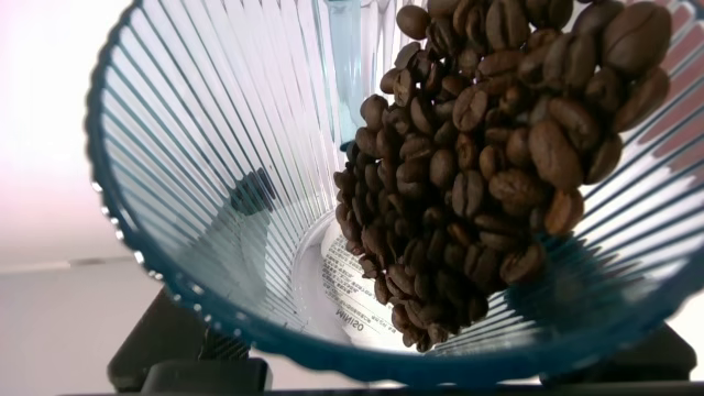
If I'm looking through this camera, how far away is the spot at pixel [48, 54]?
28.2 centimeters
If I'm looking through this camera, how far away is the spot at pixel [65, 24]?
27.0 centimeters
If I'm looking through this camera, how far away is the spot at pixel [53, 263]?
43.3 centimeters
